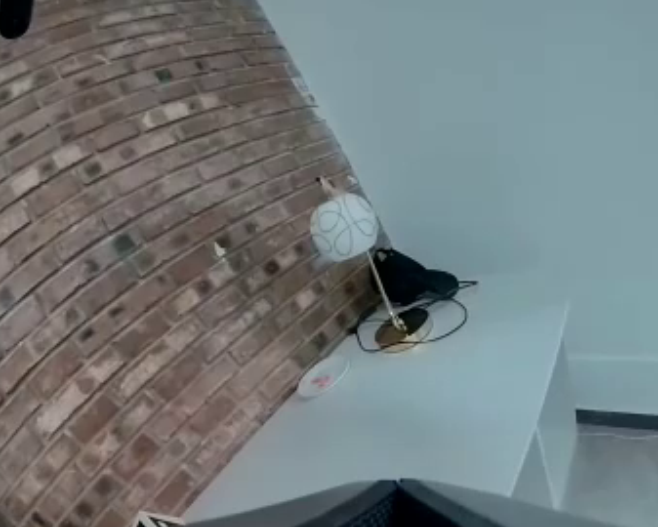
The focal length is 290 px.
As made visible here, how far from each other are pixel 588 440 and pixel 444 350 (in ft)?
2.67

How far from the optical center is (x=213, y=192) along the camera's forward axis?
747 millimetres

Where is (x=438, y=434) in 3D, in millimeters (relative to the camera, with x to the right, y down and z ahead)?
(155, 249, 365)

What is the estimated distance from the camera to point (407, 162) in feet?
2.88

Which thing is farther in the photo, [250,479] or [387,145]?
[387,145]

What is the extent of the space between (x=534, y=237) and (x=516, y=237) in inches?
1.96

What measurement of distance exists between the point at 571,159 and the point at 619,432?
963 millimetres

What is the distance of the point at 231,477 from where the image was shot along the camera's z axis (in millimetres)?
544

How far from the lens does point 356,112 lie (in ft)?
3.01

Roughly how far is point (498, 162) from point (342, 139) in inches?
20.14

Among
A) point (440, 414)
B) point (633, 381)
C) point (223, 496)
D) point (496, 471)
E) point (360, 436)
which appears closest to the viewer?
point (496, 471)

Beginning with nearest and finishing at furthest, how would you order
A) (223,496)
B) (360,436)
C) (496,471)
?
1. (496,471)
2. (360,436)
3. (223,496)

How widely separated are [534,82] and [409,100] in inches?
13.02

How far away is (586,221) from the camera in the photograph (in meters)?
0.58

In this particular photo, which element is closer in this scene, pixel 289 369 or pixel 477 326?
pixel 477 326

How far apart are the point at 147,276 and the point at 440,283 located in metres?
0.70

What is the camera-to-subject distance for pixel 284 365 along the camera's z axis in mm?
749

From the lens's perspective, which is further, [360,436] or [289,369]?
[289,369]

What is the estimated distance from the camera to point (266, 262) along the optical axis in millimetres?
790

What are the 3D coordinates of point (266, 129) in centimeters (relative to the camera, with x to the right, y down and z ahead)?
(-18.5, -38.4, 86.8)

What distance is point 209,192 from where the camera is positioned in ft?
2.43

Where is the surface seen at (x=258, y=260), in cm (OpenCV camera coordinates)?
(-17.9, -1.0, 77.8)

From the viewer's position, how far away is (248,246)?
30.36 inches
